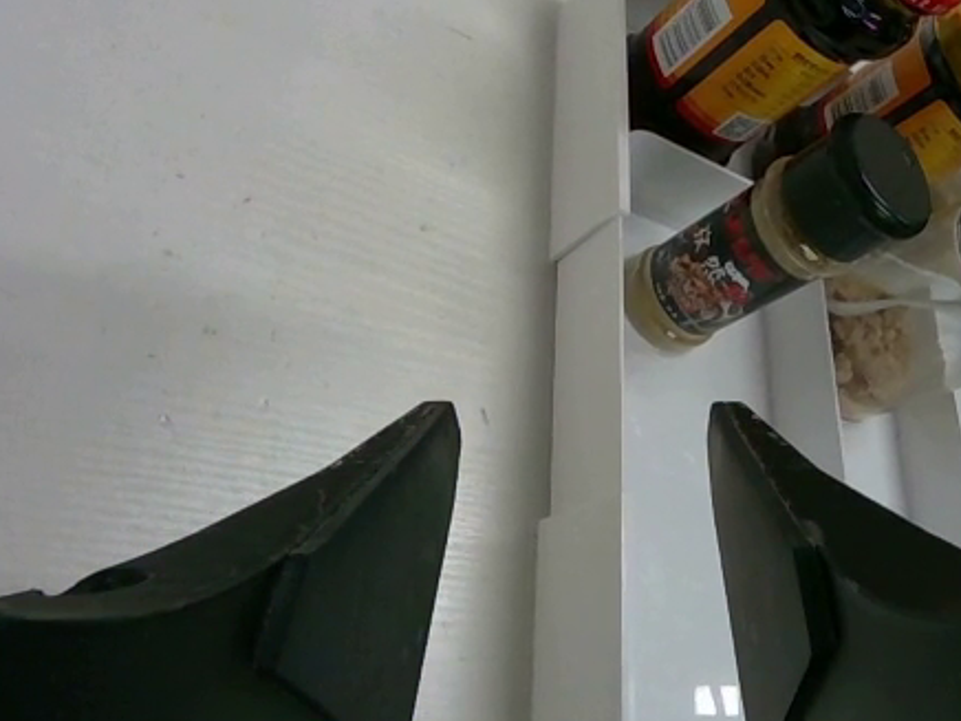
Operator: Can the hand, opened 0.9 inches, get around the dark round cap near column 856, row 197? (yes/no)
Robot: no
